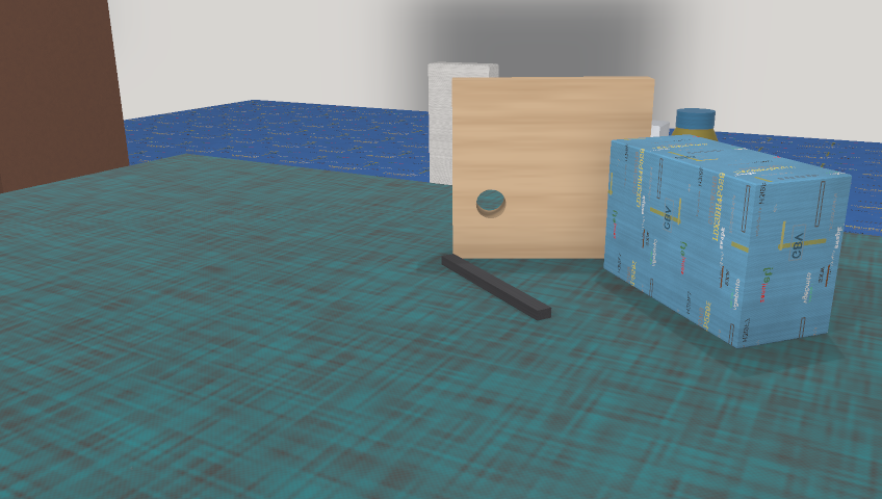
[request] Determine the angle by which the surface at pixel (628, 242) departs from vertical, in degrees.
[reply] 0
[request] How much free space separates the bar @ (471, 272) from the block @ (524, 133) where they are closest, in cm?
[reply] 0.8
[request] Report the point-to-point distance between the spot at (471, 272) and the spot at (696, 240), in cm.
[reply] 15.0
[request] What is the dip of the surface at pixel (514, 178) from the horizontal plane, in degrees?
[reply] 90
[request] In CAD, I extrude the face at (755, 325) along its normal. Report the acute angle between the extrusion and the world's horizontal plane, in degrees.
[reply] 0
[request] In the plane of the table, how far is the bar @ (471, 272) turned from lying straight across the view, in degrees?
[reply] 62
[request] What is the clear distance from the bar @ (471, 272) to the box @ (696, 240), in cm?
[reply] 7.4
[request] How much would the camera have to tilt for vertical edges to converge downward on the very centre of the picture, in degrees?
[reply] 72
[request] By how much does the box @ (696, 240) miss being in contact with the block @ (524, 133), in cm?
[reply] 1.2
